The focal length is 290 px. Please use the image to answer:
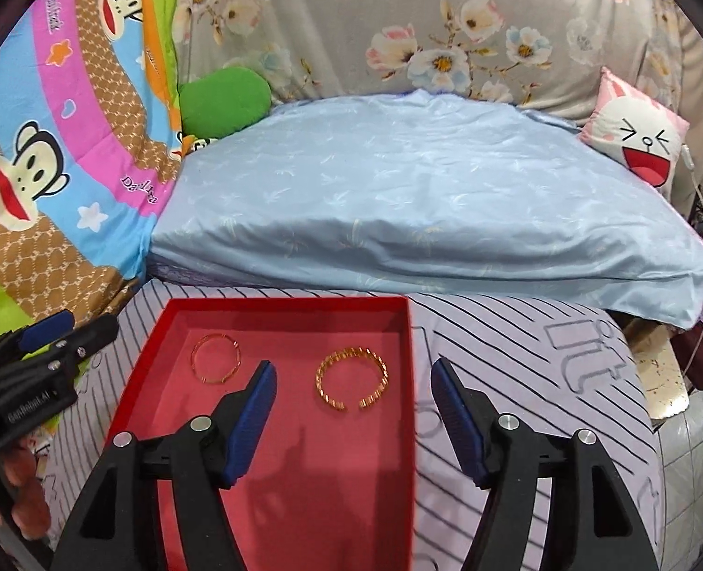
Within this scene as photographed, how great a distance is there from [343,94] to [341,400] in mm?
1042

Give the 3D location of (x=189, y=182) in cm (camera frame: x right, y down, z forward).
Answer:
(-34.3, -21.9, 51.8)

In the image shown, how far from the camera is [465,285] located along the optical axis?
0.369 m

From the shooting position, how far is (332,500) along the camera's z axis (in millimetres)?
163

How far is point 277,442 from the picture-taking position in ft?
0.650

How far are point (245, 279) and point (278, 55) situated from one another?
2.915ft

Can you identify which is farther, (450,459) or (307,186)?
(307,186)

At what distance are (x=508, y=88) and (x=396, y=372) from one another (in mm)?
1072

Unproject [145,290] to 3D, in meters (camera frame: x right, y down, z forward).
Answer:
(-0.309, 0.005, 0.355)

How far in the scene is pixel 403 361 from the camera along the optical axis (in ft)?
0.767

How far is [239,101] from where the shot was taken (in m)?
0.780

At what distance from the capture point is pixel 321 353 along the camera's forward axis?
0.255 meters

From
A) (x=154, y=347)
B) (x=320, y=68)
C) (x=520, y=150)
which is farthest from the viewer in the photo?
(x=320, y=68)

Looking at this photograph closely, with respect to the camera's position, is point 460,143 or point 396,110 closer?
point 460,143

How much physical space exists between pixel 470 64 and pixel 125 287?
3.749ft

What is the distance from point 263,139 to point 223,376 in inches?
25.36

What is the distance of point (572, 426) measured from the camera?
0.168m

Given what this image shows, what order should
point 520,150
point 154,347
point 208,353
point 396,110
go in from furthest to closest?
1. point 396,110
2. point 520,150
3. point 208,353
4. point 154,347

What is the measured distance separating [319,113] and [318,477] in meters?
0.937

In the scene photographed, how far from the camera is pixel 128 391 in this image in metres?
0.188

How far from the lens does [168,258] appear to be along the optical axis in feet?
1.380

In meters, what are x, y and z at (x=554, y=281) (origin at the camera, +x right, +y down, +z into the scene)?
(0.287, -0.008, 0.337)

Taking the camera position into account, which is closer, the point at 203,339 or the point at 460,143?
the point at 203,339
